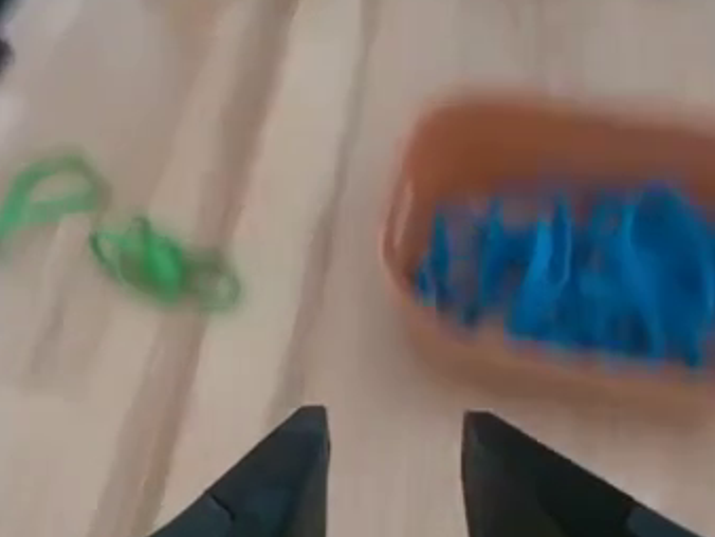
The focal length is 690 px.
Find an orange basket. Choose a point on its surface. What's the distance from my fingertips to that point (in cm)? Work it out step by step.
Where the fingertips would meet: at (403, 434), depth ≈ 10.9 cm
Orange basket: at (491, 142), depth ≈ 28.8 cm
Forward = object depth − fingertip depth = 28.8 − 10.9 = 17.9 cm
Right of the fingertips ≈ 5.5 cm
Down from the fingertips ≈ -9.2 cm
Straight-line distance = √(forward² + right² + down²) = √(17.9² + 5.5² + (-9.2)²) = 20.9 cm
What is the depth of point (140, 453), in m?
0.28
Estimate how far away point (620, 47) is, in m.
0.36
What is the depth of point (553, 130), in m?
0.28
